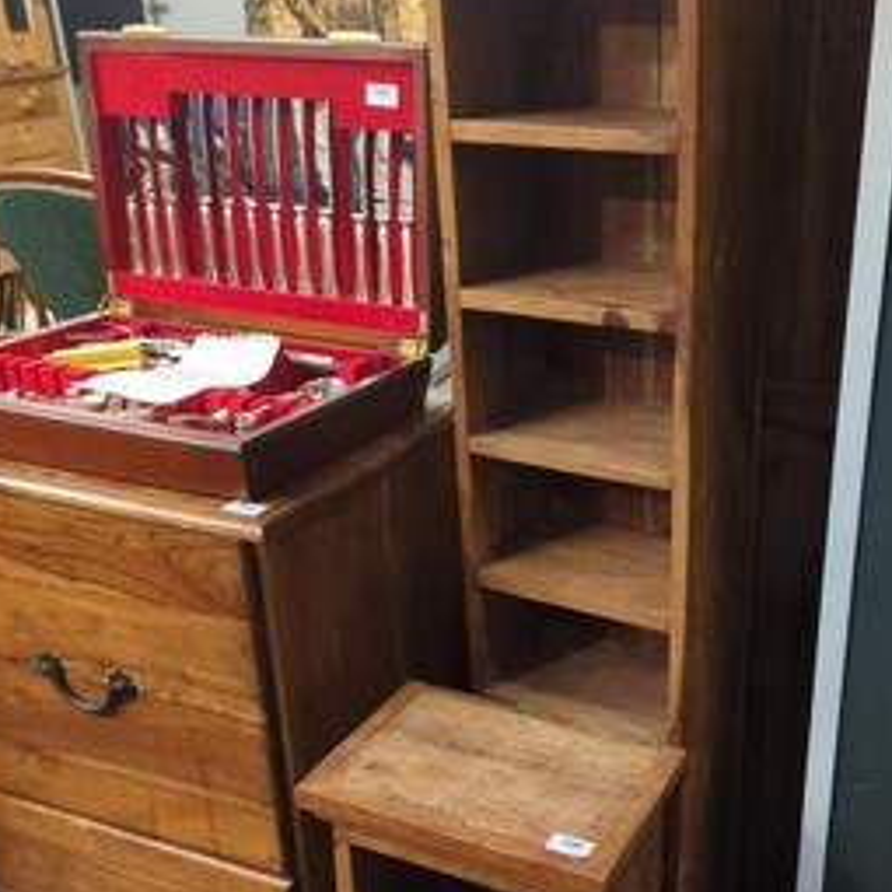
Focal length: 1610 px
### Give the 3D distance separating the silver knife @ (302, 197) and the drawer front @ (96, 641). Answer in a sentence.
The distance of the silver knife @ (302, 197) from the drawer front @ (96, 641) is about 51.8 cm.

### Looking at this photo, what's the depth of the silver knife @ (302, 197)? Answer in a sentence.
The silver knife @ (302, 197) is at a depth of 174.2 cm.

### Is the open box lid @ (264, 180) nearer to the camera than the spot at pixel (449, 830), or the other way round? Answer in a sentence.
Of the spot at pixel (449, 830) and the open box lid @ (264, 180), the shallower in depth is the spot at pixel (449, 830).

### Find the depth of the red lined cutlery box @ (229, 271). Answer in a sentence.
The red lined cutlery box @ (229, 271) appears at a camera distance of 182.0 cm.

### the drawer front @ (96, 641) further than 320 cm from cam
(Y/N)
N

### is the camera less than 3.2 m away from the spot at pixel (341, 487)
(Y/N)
Y

